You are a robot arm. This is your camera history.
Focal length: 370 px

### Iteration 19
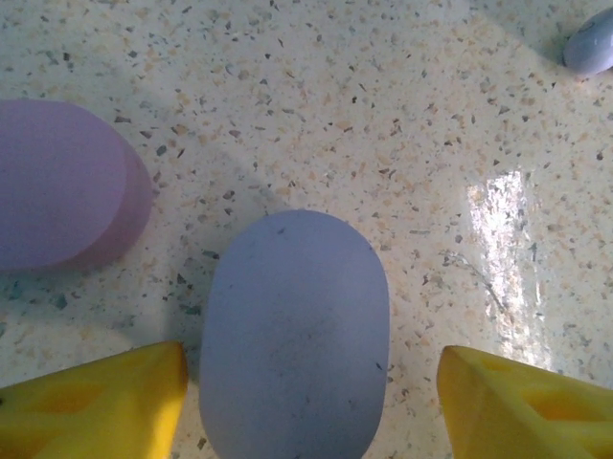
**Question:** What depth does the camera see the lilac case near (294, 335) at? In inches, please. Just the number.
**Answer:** 3.0

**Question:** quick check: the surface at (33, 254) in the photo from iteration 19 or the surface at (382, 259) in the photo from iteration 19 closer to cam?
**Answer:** surface at (33, 254) in the photo from iteration 19

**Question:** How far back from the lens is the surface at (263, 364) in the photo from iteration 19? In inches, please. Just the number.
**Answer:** 3.0


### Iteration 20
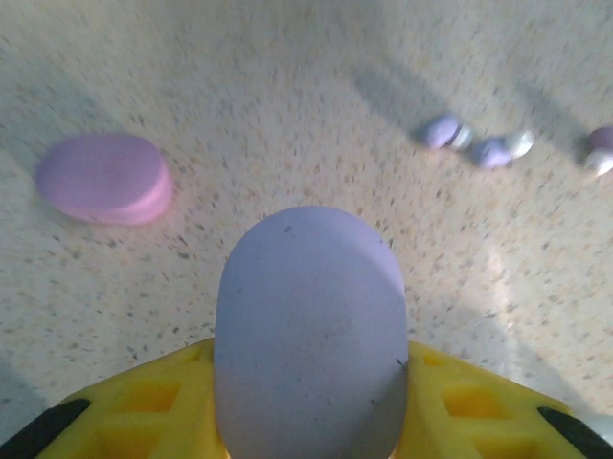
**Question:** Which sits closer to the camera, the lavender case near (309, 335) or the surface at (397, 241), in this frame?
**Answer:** lavender case near (309, 335)

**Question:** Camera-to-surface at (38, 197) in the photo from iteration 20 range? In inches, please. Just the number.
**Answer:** 7.5

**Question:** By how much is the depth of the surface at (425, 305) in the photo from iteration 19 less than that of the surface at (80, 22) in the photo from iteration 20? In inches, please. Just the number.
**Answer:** 5.2

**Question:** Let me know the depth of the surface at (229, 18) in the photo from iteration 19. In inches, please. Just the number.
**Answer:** 4.6

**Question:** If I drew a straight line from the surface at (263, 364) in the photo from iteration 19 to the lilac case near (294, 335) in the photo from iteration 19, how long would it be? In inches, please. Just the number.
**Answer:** 0.3

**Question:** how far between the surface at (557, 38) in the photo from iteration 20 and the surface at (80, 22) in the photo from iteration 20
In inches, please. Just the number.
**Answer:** 12.0

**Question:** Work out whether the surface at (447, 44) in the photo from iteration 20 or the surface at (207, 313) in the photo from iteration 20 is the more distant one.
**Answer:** surface at (447, 44) in the photo from iteration 20

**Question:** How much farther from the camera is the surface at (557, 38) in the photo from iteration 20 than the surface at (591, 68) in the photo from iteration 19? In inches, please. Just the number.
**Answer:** 4.8

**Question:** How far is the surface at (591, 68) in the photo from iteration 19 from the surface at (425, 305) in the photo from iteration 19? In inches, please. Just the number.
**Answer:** 3.5

